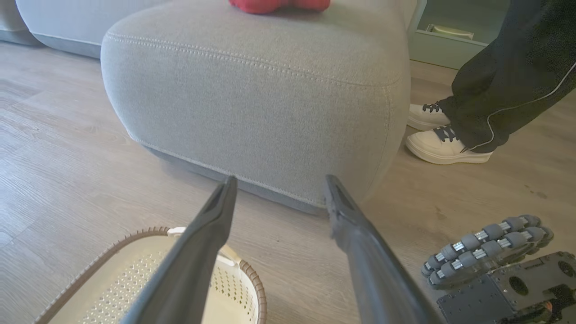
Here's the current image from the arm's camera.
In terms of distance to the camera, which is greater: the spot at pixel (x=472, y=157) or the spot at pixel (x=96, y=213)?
The spot at pixel (x=472, y=157).
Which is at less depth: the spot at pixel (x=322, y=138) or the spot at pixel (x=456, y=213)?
The spot at pixel (x=322, y=138).
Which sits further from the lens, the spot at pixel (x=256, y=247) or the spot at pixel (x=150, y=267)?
The spot at pixel (x=256, y=247).
